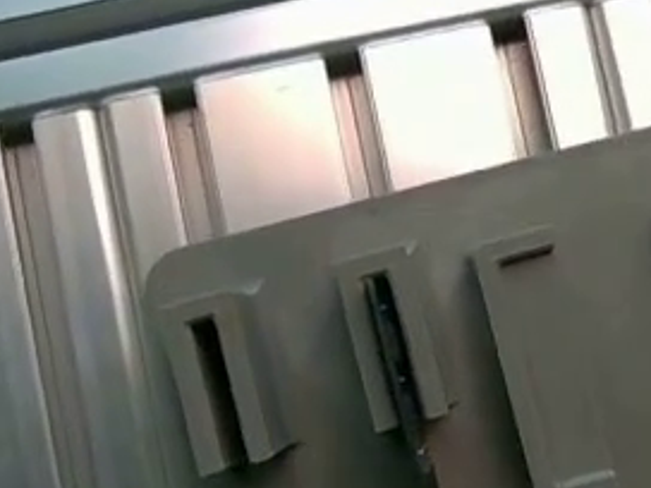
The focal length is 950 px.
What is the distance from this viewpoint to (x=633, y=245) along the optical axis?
0.679 feet

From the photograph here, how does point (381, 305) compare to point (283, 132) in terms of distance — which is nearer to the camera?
point (381, 305)

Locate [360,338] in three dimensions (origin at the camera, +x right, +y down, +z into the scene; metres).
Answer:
(0.007, 0.019, 0.190)

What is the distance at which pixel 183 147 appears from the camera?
0.229 metres

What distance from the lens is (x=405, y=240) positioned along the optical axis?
8.37 inches

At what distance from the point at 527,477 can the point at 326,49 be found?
10.9 cm

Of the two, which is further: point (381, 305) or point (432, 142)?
point (432, 142)

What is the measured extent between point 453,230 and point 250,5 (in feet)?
0.238

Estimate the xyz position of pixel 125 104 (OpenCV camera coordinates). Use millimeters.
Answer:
(-46, -33, 228)

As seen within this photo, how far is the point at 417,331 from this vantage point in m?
0.188

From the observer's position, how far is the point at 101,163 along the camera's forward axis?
0.229 m

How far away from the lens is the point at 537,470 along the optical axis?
0.637 ft

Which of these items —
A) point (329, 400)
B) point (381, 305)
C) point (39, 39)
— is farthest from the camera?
point (39, 39)

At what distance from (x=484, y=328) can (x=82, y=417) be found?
0.309ft

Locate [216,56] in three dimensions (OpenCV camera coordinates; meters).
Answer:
(-0.025, -0.044, 0.227)

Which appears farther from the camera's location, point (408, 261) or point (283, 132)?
point (283, 132)

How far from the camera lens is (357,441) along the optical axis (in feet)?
0.687

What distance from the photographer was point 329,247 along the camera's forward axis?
21.5 centimetres

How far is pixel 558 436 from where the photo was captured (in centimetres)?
19.6

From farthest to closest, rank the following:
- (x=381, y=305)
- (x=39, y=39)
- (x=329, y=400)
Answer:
(x=39, y=39) > (x=329, y=400) > (x=381, y=305)

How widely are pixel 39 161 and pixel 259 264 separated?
59 mm

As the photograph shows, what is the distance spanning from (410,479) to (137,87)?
0.111 metres

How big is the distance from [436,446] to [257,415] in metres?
0.043
